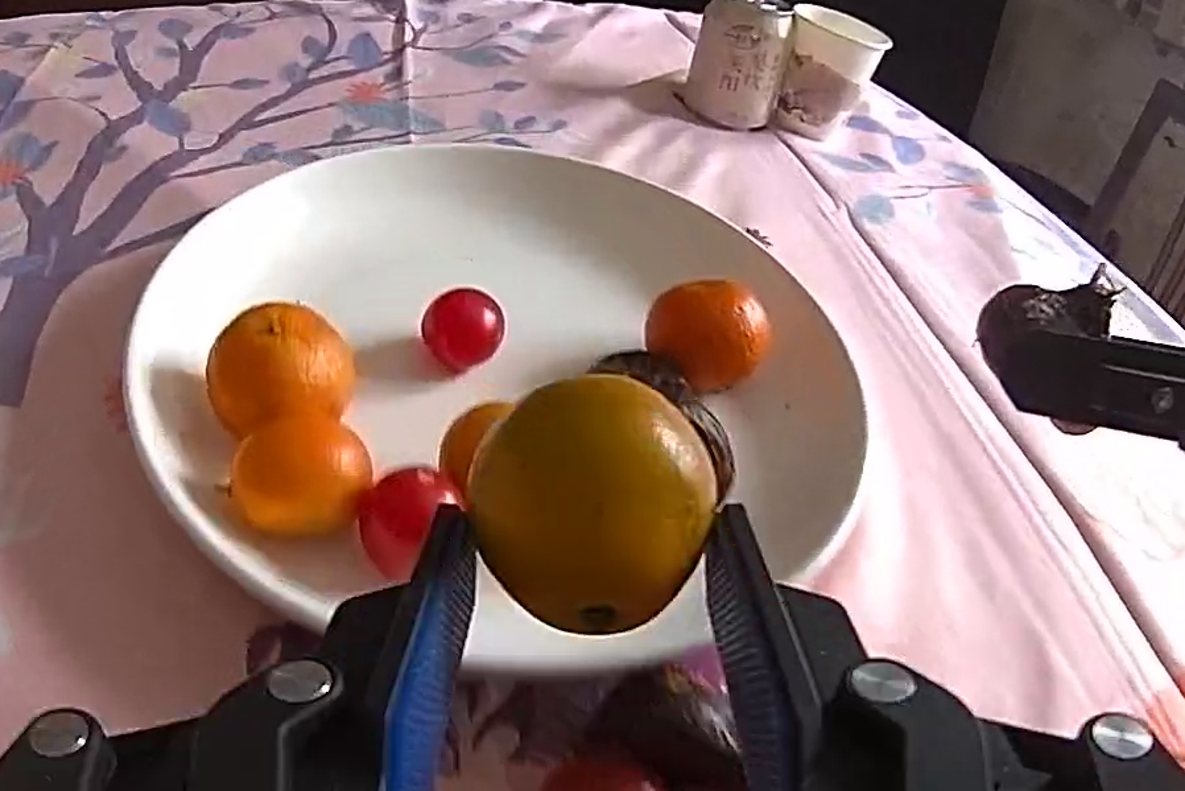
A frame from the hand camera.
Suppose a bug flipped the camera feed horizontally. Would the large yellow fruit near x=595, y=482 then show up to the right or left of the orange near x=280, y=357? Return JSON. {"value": "left"}
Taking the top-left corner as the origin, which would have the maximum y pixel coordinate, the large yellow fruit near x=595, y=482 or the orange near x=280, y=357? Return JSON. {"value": "the large yellow fruit"}
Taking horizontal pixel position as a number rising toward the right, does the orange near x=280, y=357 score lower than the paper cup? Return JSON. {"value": "yes"}
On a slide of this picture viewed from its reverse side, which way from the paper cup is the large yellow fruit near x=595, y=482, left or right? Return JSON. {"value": "right"}
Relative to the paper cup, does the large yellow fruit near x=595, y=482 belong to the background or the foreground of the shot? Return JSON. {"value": "the foreground"}
